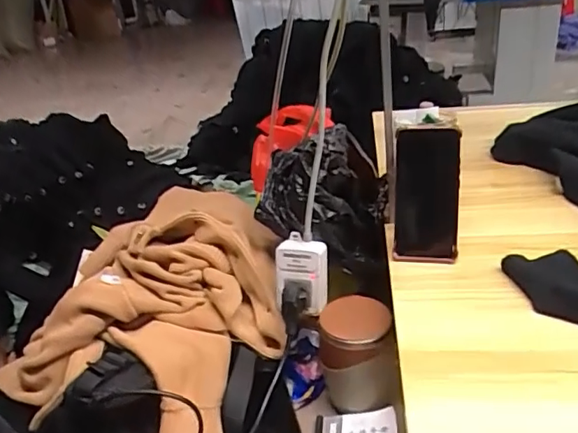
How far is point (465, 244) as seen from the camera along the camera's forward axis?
69.4 centimetres

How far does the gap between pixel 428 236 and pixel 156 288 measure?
0.70 meters

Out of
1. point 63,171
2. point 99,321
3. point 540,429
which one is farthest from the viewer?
point 63,171

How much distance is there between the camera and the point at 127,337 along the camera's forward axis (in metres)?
0.63

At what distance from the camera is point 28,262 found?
2.02 meters

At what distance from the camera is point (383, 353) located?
0.62m

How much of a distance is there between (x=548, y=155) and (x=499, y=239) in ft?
0.81

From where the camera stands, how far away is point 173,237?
745 millimetres

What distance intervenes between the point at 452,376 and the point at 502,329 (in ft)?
0.29

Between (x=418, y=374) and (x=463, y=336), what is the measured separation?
0.253 ft

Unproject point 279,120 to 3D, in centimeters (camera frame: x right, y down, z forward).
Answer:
(-1.8, -18.0, 101.5)

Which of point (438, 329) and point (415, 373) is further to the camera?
point (438, 329)

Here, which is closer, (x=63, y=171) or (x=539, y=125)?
(x=539, y=125)

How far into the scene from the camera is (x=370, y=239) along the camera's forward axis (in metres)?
0.77

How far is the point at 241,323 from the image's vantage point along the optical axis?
68.2cm

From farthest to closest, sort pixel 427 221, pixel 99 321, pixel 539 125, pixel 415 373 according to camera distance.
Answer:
pixel 427 221 > pixel 539 125 > pixel 99 321 > pixel 415 373

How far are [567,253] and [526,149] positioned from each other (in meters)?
0.28

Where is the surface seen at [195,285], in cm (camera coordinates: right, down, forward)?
(-11.7, 8.6, 67.6)

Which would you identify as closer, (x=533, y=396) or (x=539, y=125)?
(x=533, y=396)

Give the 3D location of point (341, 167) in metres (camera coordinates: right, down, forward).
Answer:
(0.070, -0.066, 0.723)

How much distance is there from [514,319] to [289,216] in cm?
28.5

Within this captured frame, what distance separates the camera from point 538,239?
2.255ft

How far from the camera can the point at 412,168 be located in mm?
986
